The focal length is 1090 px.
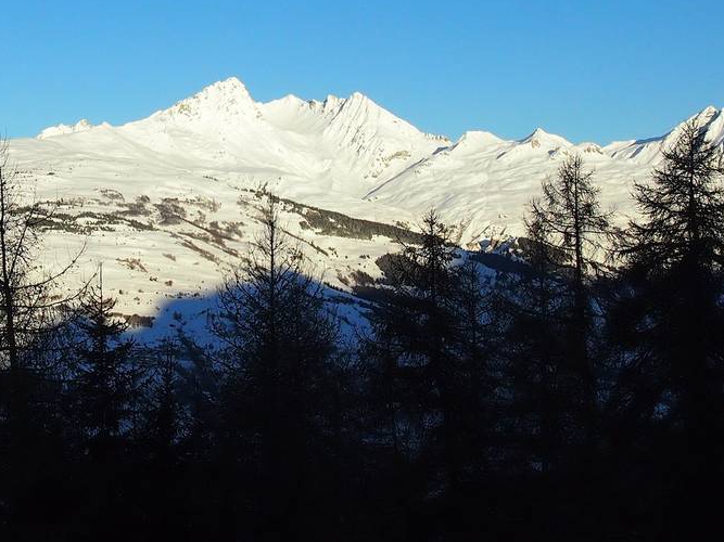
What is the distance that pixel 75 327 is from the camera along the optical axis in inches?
1038

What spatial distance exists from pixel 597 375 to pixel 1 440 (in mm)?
13879

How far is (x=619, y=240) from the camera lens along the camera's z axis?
2468 cm

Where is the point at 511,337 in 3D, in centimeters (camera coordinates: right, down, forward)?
(336, 149, 2514)

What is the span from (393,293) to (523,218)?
407 inches

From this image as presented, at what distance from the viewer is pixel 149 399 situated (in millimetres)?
20194

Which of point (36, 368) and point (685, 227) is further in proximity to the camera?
point (36, 368)

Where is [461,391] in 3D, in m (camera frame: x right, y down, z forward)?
(1.95, 2.37, 21.96)

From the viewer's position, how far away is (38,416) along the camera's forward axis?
23.5 m

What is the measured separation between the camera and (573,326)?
84.0ft

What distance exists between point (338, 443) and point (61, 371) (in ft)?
25.3

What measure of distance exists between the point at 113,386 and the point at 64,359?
4241 mm

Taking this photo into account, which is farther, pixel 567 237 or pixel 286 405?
pixel 567 237

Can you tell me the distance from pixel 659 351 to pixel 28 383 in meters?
13.1

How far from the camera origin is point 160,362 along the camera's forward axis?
21622 mm

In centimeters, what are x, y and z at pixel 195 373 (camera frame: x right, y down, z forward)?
(-829, 511, 5413)

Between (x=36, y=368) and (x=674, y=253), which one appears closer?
(x=674, y=253)

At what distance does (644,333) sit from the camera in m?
21.9

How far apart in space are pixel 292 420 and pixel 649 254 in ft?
25.6

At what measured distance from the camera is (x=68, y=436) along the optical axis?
2160 centimetres

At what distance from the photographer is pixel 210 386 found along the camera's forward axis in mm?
44960
